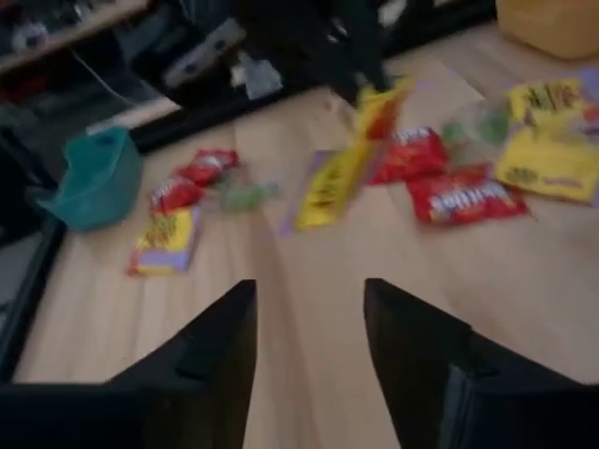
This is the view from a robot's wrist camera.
<question>On the image's horizontal axis, does the teal bin at <92, 201> fall left or right of the red packet at <411, 157>?</question>
<answer>left</answer>
<question>If the robot picked up the red packet at <411, 157>, which horizontal direction would it need to carry it to reach the yellow packet at <555, 164>?</question>
<answer>right</answer>
<question>The teal bin at <92, 201> doesn't move, so does the yellow packet at <555, 164> have to travel farther from the camera or closer to the camera to get to it?</question>
<answer>farther</answer>
